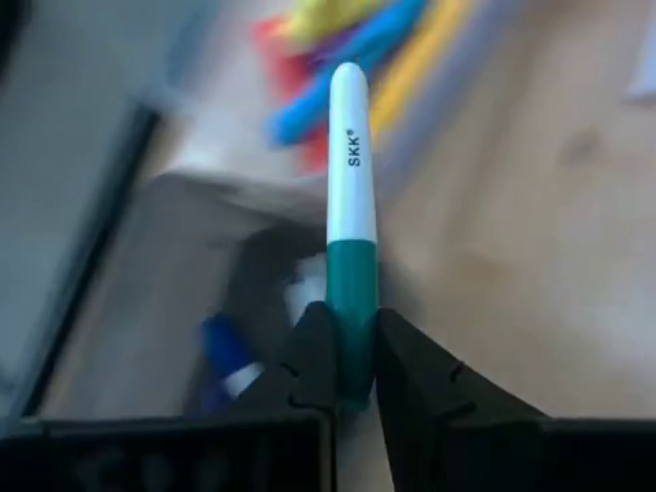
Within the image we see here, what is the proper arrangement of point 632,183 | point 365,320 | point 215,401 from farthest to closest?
point 215,401 → point 632,183 → point 365,320

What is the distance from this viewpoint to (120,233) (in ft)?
1.080

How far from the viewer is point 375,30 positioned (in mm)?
221

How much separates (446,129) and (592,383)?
14.4cm

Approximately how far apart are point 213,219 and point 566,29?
0.230 meters

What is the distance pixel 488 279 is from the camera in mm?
221

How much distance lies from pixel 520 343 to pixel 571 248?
0.051 m

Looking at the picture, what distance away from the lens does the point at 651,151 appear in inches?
8.01

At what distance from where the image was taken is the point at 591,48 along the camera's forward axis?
0.223 metres

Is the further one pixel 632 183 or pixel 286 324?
pixel 286 324

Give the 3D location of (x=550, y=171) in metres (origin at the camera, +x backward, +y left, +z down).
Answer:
(-0.220, -0.109, -0.037)

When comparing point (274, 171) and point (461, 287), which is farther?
point (274, 171)

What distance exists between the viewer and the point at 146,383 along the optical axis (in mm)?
288

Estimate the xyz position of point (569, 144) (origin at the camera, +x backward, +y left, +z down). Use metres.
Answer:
(-0.218, -0.118, -0.050)

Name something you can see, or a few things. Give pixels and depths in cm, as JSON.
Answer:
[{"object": "green cap", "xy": [353, 287], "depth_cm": 10.0}]

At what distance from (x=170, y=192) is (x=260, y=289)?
0.112 m

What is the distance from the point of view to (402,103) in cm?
22.0

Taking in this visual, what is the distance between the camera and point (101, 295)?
324mm
